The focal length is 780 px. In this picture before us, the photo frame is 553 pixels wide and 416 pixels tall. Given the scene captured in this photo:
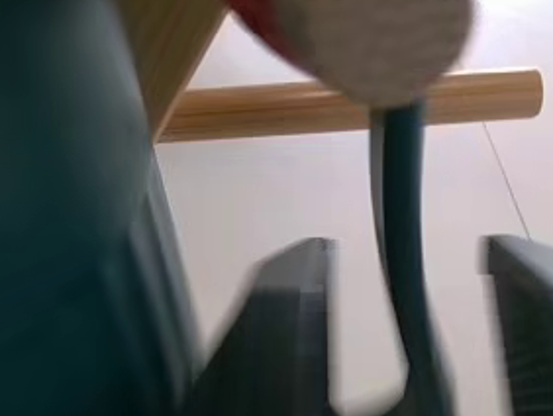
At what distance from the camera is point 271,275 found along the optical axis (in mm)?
88

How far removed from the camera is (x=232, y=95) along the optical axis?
148 millimetres

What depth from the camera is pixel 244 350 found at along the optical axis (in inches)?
2.95

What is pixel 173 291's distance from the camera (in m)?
0.087

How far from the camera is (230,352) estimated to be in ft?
0.246

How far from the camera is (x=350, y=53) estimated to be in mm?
59

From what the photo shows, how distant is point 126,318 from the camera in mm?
79

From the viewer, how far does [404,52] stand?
0.060 m

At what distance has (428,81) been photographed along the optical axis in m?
0.062
